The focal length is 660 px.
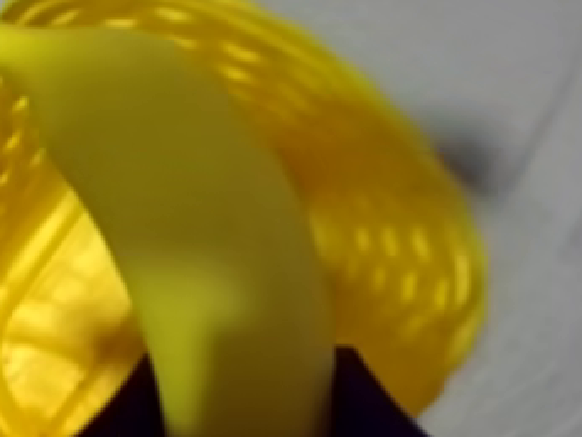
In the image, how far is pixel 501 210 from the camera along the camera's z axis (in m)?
0.307

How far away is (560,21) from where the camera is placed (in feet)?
1.052

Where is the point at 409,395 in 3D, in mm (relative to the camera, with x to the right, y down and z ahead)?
(39, 57, 206)

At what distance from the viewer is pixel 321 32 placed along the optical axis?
0.989ft

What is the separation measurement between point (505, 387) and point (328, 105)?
0.177 metres

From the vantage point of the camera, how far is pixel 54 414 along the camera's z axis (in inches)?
10.51

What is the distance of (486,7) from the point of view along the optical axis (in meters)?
0.315

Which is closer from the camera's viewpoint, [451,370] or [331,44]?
[451,370]

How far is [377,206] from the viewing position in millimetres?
229

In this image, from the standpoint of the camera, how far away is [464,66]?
1.018ft

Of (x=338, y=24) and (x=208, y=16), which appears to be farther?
(x=338, y=24)

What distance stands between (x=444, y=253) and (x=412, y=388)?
4.6 cm

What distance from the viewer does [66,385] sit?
0.882ft

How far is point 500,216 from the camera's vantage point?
306 millimetres

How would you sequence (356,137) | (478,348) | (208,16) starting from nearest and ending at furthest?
(208,16) → (356,137) → (478,348)

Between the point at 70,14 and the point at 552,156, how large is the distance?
9.38 inches

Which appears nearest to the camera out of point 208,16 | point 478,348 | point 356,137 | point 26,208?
point 208,16

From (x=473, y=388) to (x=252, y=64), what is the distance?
0.189 m

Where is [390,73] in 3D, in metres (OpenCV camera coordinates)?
(0.047, -0.069, 0.305)

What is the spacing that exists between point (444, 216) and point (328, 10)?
0.476 feet

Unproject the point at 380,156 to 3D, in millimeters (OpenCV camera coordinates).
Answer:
(29, -20, 209)

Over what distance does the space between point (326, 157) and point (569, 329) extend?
168mm

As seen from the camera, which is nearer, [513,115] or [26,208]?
[26,208]
